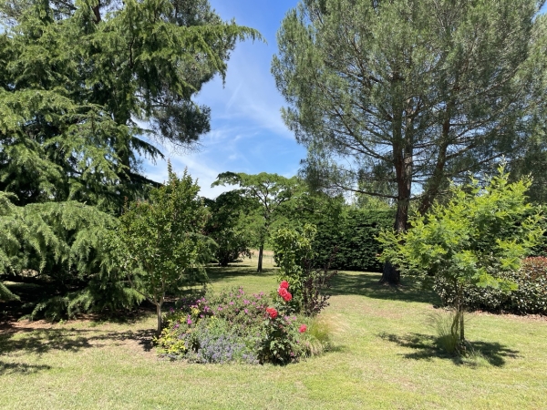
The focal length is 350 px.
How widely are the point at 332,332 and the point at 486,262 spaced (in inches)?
97.0

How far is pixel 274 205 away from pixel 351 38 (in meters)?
8.02

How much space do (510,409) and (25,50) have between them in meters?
10.0

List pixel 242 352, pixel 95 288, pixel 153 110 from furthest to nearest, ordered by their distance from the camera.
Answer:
pixel 153 110 > pixel 95 288 > pixel 242 352

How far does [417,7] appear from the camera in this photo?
980 cm

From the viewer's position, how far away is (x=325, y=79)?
1020 centimetres

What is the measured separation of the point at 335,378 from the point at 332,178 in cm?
783

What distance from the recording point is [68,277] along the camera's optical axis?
7.49 metres

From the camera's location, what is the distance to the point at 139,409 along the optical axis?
3.19m

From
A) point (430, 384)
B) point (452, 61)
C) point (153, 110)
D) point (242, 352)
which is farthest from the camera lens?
point (153, 110)

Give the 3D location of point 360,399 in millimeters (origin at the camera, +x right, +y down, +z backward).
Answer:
(860, 1922, -3480)

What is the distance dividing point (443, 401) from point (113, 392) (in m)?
3.30

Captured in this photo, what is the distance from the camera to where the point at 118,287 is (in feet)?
22.1

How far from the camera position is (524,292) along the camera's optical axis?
762 centimetres

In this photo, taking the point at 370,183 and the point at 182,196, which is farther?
the point at 370,183

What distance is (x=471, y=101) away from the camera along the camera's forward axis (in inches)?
362

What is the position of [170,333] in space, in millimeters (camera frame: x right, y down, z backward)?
(-1495, 1867, -5137)

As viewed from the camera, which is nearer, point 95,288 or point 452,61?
point 95,288

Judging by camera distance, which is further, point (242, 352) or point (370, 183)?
point (370, 183)

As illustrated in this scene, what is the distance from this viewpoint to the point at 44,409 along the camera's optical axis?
318cm

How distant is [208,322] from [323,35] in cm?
913

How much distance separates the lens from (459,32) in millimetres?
8828

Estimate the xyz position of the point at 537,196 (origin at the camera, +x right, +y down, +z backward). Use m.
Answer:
(7.00, -0.23, -9.35)
